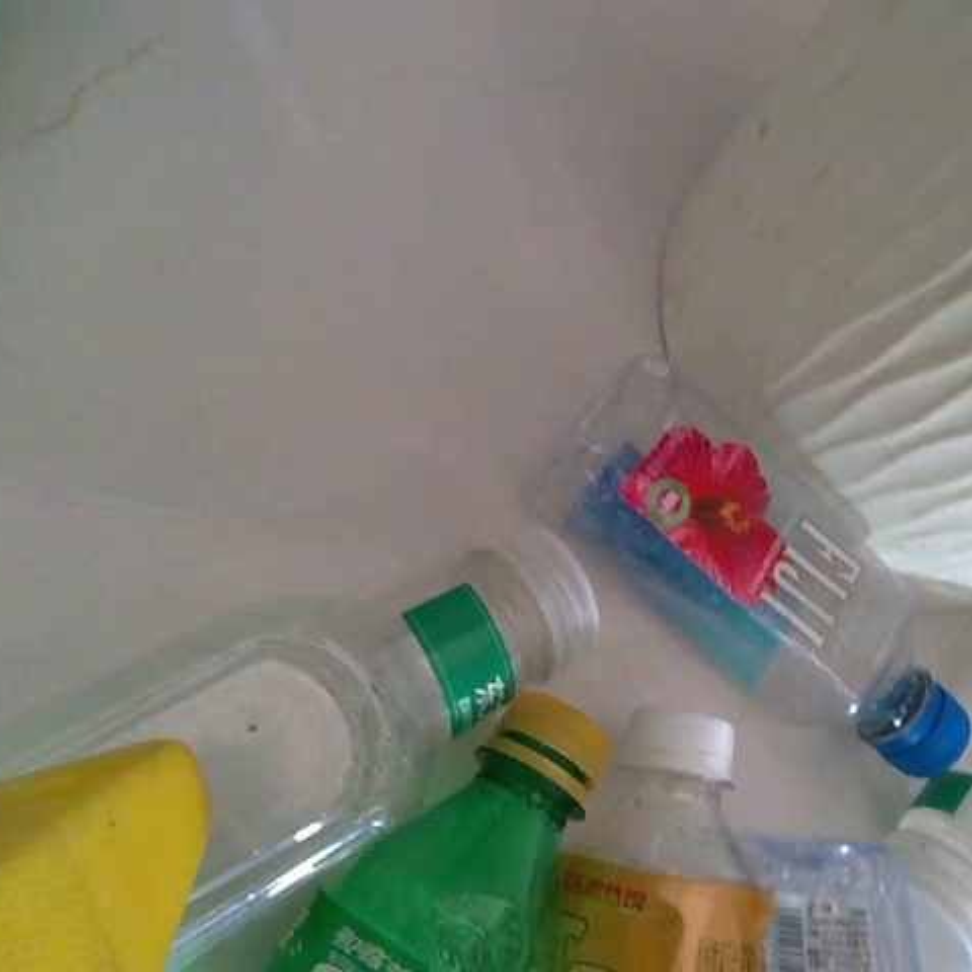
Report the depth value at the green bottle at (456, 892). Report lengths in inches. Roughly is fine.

~7 inches

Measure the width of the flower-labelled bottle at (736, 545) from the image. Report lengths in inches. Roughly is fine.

~2 inches

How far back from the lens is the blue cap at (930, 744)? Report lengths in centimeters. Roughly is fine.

~25 centimeters

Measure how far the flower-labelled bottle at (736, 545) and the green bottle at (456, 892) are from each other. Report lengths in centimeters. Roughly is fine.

~11 centimeters

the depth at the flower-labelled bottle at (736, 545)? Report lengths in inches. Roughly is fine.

~9 inches

